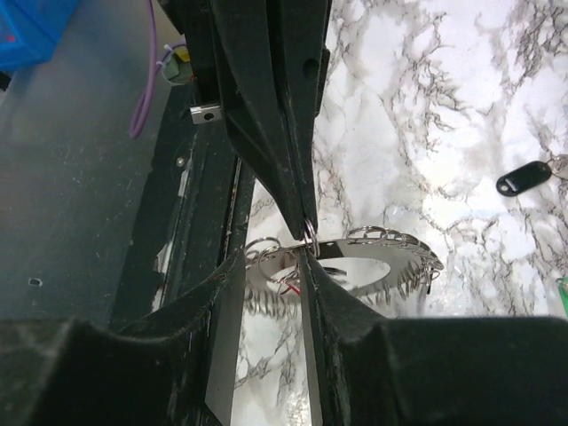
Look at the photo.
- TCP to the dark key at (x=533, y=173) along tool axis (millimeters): 153
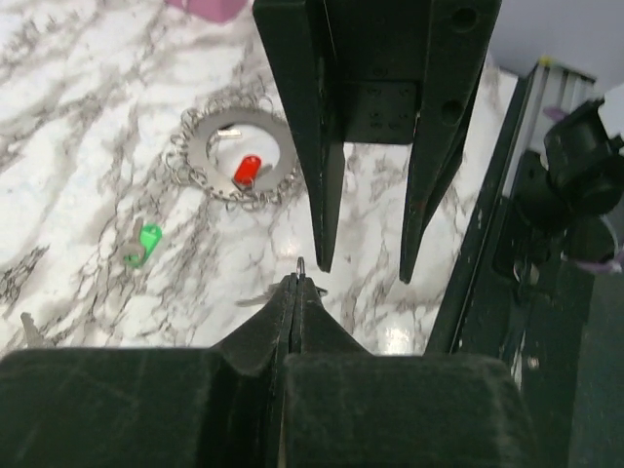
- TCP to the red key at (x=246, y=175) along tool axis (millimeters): 249
